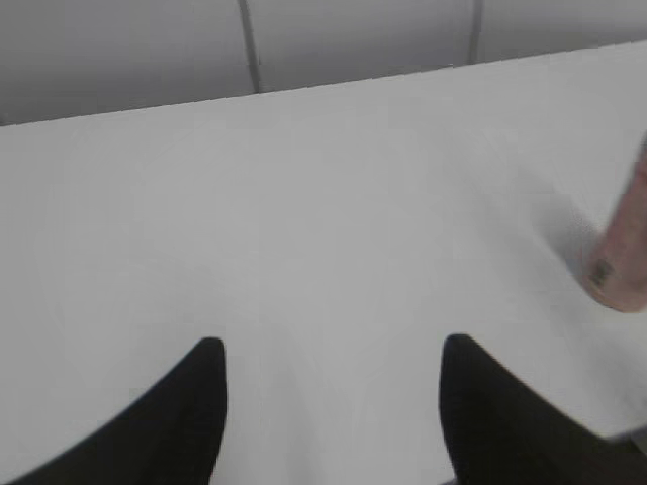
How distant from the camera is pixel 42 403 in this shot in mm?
334

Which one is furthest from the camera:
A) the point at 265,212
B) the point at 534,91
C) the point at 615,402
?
the point at 534,91

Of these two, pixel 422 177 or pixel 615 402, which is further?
pixel 422 177

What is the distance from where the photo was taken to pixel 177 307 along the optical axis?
0.392 m

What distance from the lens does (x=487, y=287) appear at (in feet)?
1.329

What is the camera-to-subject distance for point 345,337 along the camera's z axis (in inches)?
14.61

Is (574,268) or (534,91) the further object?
(534,91)

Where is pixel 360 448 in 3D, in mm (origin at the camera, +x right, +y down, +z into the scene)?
(21, 138, 313)

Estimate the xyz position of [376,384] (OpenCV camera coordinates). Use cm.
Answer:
(3.5, 10.8, 34.4)

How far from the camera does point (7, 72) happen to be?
0.634 metres

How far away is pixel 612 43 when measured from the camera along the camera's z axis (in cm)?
79.4

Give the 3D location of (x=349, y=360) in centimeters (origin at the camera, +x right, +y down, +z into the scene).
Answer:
(1.6, 9.5, 35.8)

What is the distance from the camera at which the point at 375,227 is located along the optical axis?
0.459 m

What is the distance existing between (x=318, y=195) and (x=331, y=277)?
10.9cm

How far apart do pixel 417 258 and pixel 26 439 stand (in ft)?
1.019

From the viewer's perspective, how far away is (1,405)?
333 mm

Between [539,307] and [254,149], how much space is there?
333mm

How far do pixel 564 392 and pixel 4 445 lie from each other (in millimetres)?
364

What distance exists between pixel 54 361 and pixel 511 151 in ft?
1.566

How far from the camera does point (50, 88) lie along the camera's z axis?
658 millimetres

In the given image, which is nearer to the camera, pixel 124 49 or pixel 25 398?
pixel 25 398

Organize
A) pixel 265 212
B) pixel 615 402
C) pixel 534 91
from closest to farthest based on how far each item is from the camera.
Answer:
pixel 615 402, pixel 265 212, pixel 534 91

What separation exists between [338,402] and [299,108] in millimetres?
391
